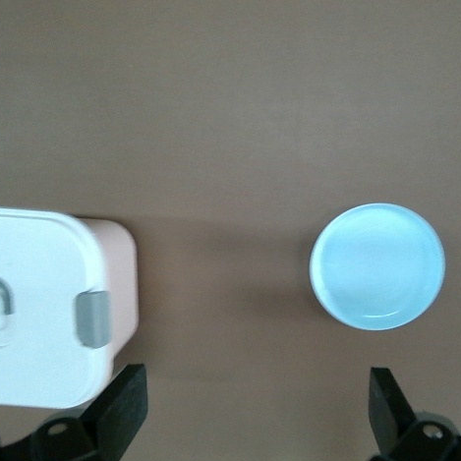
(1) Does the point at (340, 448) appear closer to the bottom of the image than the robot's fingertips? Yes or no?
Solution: yes
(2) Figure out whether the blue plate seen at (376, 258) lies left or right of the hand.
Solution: right
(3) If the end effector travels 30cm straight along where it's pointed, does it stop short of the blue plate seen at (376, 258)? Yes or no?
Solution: yes
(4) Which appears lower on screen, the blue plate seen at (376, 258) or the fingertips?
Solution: the fingertips
